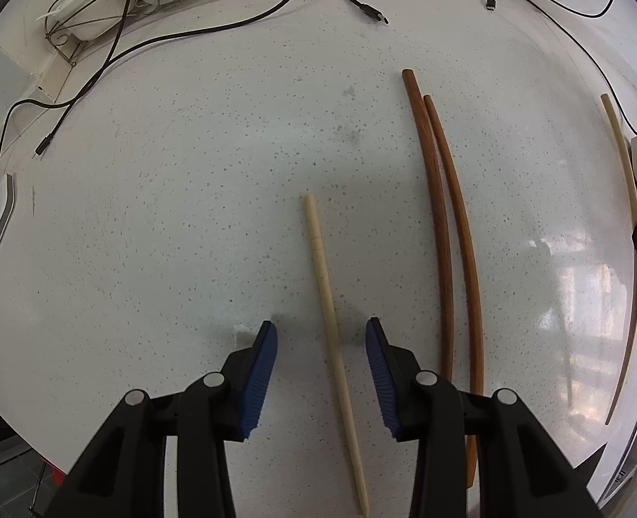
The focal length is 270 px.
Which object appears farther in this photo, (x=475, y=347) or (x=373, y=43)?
(x=373, y=43)

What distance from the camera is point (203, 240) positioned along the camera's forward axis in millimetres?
132

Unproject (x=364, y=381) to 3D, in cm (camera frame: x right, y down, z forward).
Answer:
(2.3, 6.1, 12.5)

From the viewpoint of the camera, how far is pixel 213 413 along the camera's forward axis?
64 mm

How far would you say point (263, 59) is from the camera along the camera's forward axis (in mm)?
142

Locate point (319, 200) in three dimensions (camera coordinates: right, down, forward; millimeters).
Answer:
(0, -29, 133)

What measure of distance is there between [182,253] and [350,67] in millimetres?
150

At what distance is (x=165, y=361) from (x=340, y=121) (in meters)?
0.165

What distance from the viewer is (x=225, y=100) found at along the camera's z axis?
14.0 cm

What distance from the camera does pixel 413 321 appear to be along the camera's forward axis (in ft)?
0.415

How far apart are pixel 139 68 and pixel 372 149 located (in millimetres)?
204

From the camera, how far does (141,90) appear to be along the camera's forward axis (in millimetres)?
144

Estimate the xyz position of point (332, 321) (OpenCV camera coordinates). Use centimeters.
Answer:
(0.7, 3.0, 12.8)

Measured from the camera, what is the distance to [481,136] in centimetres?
13.5

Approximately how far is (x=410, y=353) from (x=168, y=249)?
12.8cm

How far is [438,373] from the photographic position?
0.406 ft

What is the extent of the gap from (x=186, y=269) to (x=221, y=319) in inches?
1.26

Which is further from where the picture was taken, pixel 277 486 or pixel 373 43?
pixel 373 43

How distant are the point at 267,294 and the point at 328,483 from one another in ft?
0.385

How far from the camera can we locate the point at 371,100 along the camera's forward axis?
13.8 centimetres
